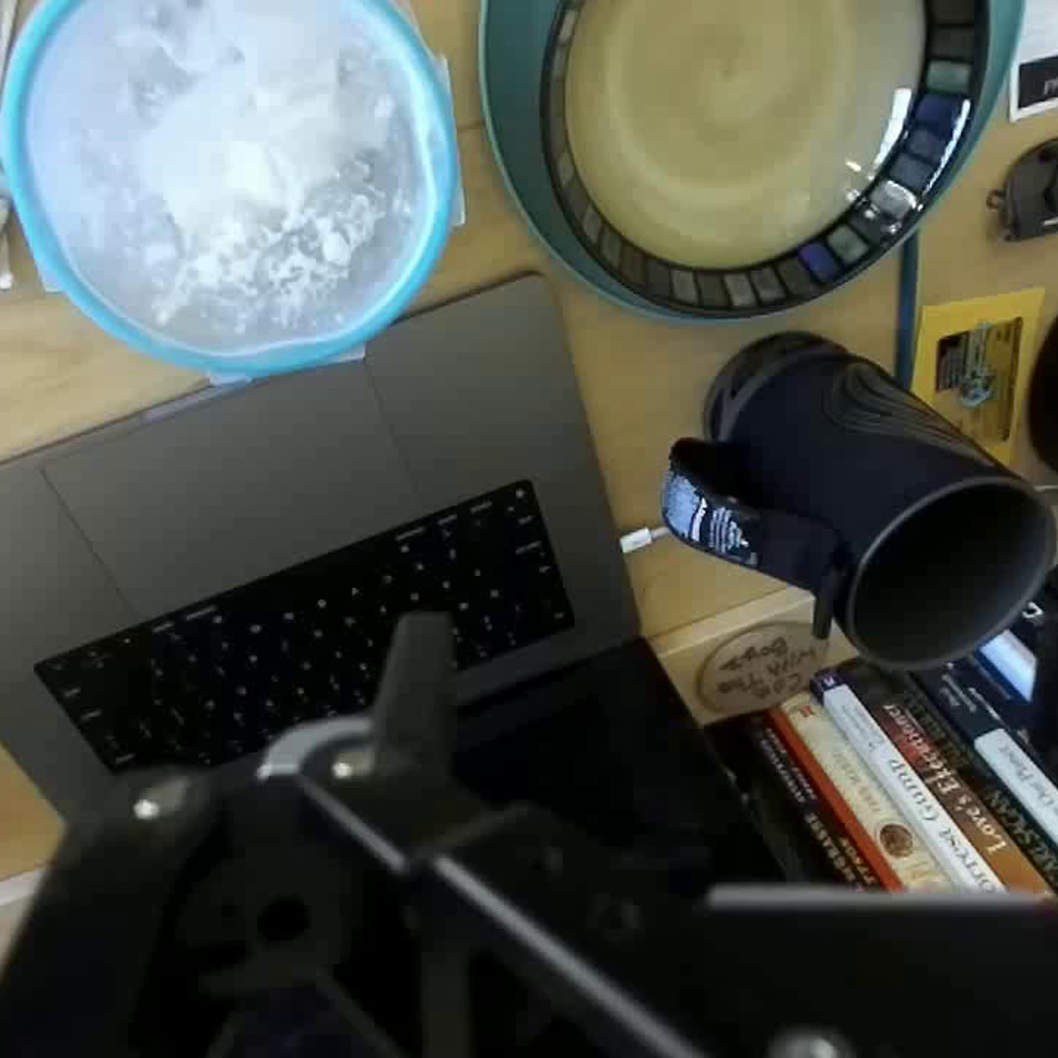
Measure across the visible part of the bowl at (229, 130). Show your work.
True size ≈ 16.0 cm
Edge pixels: (9, 188), (453, 188)
Apparent size = 453 - 9 = 444 px
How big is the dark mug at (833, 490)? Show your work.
True size ≈ 18.6 cm
Edge pixels: (707, 402), (1013, 616)
Apparent size = √((1013 - 707)² + (616 - 402)²) = 373 px
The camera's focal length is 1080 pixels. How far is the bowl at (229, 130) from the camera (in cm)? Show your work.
Distance from the camera = focal length × true size / apparent size = 1080 × 16.0 / 444 = 38.9 cm
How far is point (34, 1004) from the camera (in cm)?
8.2
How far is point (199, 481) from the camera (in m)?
0.527
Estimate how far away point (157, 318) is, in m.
0.421
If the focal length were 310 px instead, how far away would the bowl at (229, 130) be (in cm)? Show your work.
Distance from the camera = focal length × true size / apparent size = 310 × 16.0 / 444 = 11.2 cm
